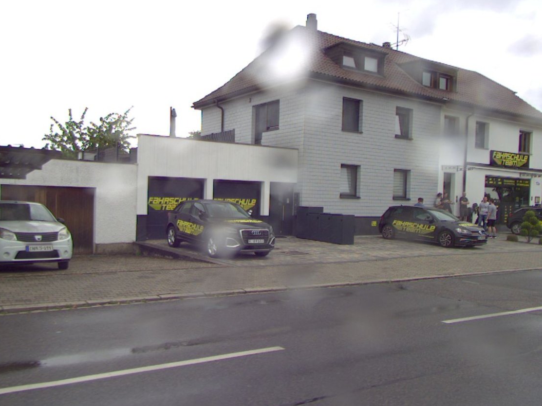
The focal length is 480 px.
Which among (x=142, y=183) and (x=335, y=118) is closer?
(x=142, y=183)

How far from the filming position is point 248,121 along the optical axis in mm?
23253

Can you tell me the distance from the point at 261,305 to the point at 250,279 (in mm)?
10467

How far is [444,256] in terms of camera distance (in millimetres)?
14861

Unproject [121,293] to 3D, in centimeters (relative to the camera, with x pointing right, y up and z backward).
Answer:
(-243, -142, -752)

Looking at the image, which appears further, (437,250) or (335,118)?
(335,118)

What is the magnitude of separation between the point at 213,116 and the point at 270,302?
10.9m

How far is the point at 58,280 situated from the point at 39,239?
4.28 ft

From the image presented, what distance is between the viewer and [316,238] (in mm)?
18051

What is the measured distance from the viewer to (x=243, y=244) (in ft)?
41.9

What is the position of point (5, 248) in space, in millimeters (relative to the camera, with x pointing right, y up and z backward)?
(-5085, -843, -8597)

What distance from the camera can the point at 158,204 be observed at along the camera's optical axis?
56.2ft

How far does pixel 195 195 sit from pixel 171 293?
1022 cm

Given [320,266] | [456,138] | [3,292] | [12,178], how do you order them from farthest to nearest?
[456,138] → [12,178] → [320,266] → [3,292]

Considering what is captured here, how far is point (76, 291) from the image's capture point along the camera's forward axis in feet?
24.1

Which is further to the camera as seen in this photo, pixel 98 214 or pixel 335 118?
pixel 335 118

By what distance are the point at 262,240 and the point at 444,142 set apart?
54.5 ft

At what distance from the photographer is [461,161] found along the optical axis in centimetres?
2715

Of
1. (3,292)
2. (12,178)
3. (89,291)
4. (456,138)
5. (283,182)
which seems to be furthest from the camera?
(456,138)

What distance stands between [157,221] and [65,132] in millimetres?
16162

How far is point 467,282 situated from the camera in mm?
10899

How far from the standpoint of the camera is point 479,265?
13884 mm

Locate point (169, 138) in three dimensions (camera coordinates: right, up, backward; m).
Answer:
(-3.67, 2.24, -16.97)
